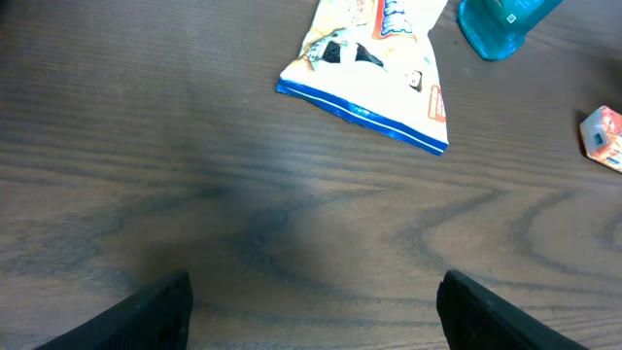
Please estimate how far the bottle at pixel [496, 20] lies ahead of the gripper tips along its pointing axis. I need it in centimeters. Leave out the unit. 26.8
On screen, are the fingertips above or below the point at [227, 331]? above
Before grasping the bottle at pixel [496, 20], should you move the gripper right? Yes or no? yes
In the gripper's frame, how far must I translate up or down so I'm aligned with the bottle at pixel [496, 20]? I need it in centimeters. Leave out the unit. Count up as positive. 7.3
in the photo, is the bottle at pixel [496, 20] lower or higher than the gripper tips higher
